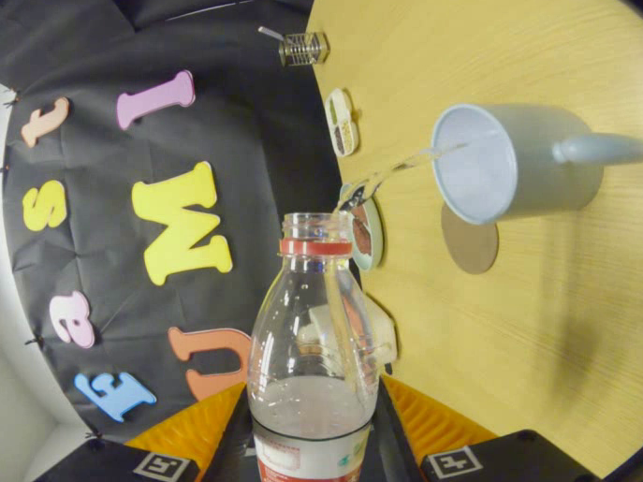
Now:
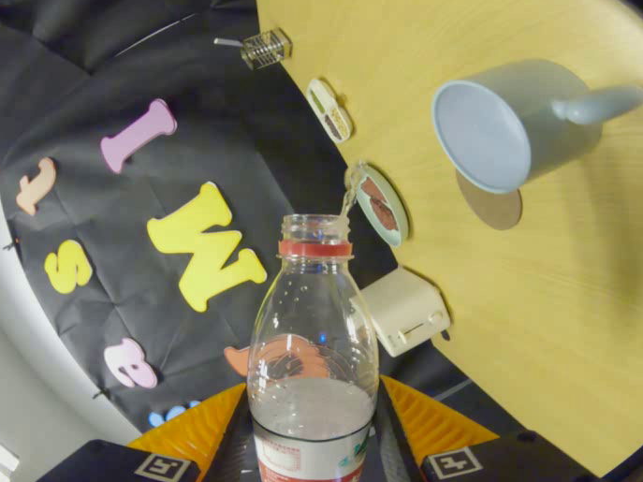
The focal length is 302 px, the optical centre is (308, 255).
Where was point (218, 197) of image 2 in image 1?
[209, 179]
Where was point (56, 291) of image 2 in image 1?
[25, 226]
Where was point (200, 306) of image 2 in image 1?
[159, 279]
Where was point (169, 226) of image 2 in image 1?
[154, 193]
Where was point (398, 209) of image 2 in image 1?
[376, 234]
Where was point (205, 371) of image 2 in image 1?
[145, 344]
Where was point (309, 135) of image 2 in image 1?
[313, 142]
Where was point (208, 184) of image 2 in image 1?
[203, 164]
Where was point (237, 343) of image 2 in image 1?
[183, 325]
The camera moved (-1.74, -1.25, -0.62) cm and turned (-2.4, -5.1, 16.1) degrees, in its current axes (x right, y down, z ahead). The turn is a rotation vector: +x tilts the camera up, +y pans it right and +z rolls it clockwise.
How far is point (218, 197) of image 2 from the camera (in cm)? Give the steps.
In image 1: (209, 179)
Lens distortion: too large to triangulate
Depth by eye: about 83.3 cm
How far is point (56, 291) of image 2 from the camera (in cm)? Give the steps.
In image 1: (25, 226)
Lens distortion: too large to triangulate
Depth by eye: about 82.5 cm
